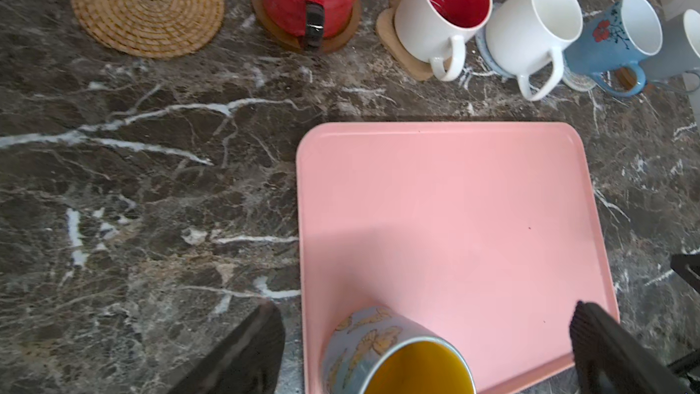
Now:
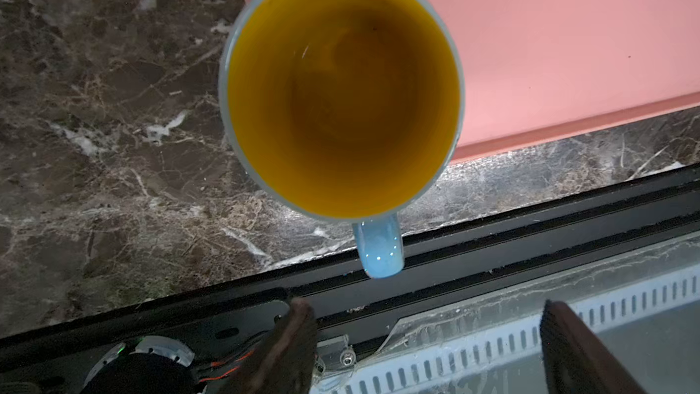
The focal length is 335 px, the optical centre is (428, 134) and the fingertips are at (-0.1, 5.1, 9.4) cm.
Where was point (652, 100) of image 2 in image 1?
[563, 353]
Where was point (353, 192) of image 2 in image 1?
out of view
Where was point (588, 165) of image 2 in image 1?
out of view
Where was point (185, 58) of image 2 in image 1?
[237, 351]
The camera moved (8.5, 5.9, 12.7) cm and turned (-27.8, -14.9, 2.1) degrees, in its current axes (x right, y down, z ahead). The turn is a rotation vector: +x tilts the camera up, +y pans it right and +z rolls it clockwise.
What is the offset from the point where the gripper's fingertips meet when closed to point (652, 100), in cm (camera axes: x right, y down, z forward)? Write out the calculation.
Same point in image 1: (563, 353)
Lens distortion: small, but non-square pixels can throw off triangulation
Depth ≈ 27.4 cm
Right of the camera ≈ 18.4 cm
Down from the camera ≈ -2.6 cm
From the fingertips = (right, down, depth) - fingertips = (18.4, -2.6, 27.4) - (-0.1, 5.1, 9.4) = (18.5, -7.7, 18.0) cm
Between the fingers? no
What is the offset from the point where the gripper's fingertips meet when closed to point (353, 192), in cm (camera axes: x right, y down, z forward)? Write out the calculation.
Same point in image 1: out of view, so can't triangulate
Depth ≈ 14.4 cm
Right of the camera ≈ -3.2 cm
Down from the camera ≈ 2.3 cm
From the fingertips = (right, down, depth) - fingertips = (-3.2, 2.3, 14.4) - (-0.1, 5.1, 9.4) = (-3.1, -2.8, 5.0) cm
Between the fingers? no
